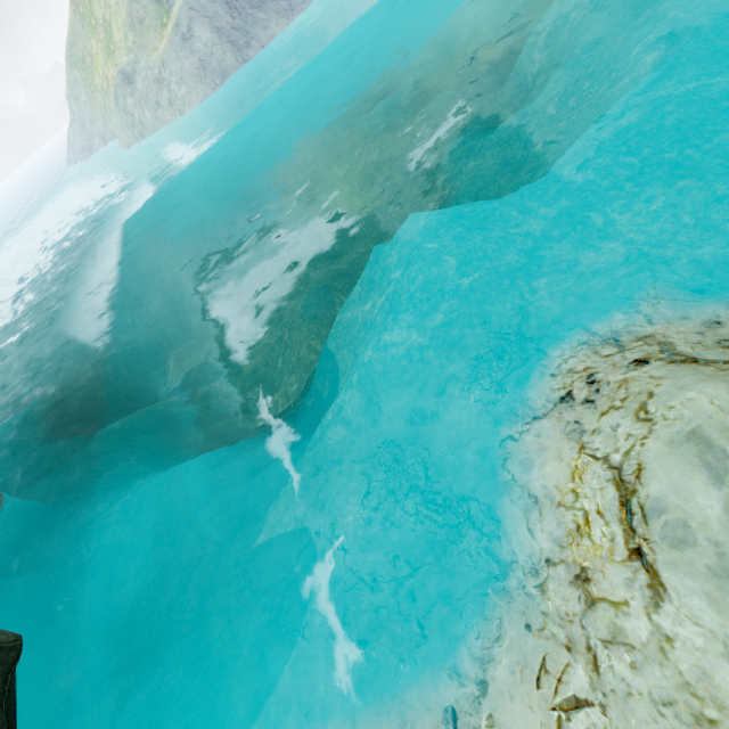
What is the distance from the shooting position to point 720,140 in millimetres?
5297

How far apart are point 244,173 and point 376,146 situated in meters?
10.1

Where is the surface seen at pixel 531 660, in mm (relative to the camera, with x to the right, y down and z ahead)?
(1425, 2525, 3113)

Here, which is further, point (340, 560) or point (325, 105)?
point (325, 105)

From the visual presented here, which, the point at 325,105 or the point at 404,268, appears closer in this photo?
the point at 404,268

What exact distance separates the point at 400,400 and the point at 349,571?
244 cm

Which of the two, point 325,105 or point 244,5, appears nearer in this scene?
point 325,105

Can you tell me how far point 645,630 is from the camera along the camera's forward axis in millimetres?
2740

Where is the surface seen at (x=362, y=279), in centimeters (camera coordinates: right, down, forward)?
(-5, -237, 1016)

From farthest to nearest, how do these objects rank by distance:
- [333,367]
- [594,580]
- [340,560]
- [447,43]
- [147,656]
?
[447,43] > [333,367] > [147,656] > [340,560] > [594,580]

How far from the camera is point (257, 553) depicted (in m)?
6.18

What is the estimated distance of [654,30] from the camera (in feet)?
28.3

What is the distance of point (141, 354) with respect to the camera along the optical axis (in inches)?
994

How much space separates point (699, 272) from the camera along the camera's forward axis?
4461 millimetres

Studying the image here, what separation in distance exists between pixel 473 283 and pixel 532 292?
3.23 ft

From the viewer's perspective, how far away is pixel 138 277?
1220 inches

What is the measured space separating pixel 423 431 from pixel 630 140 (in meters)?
6.02

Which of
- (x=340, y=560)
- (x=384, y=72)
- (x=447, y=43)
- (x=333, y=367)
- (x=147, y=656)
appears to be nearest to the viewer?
(x=340, y=560)

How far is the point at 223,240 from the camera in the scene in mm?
24391

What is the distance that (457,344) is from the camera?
224 inches

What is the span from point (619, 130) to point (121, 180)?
50.9m

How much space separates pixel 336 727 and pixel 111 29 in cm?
5768

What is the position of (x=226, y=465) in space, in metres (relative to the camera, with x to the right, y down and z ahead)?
(-3.30, 2.41, 8.70)
